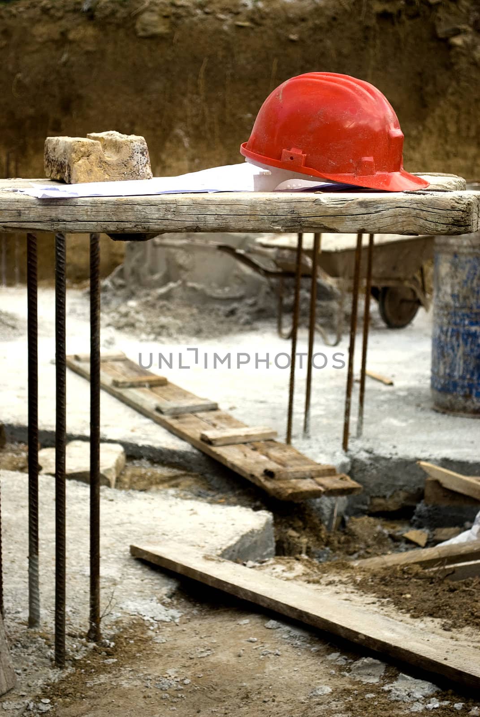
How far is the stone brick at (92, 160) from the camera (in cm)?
452.0
